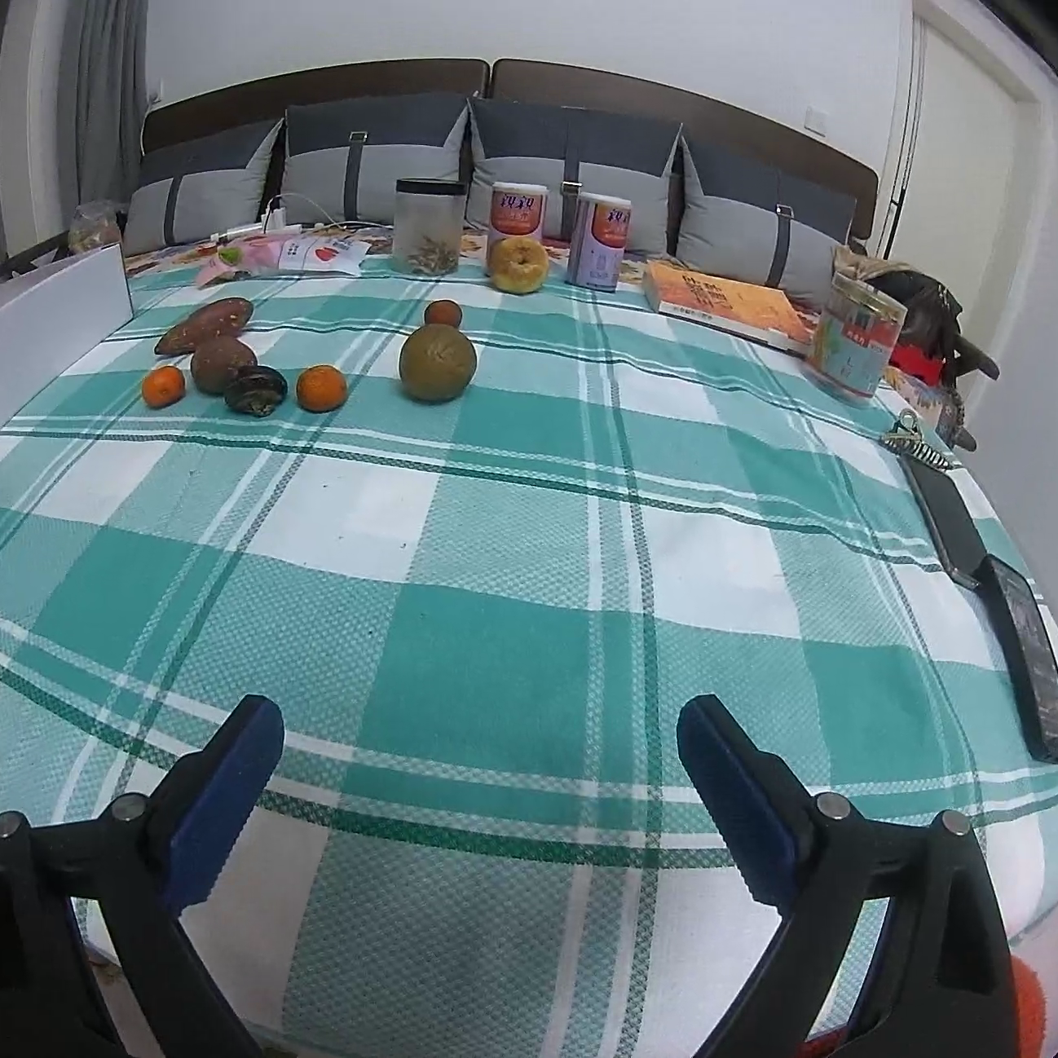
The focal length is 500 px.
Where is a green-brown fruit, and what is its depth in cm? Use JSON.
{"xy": [439, 360], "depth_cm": 28.0}
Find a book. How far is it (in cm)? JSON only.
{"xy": [756, 312], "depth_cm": 49.2}
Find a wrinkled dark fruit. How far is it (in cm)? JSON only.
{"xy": [258, 390], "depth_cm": 27.3}
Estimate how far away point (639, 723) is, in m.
0.165
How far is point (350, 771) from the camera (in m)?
0.146
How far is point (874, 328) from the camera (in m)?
0.344
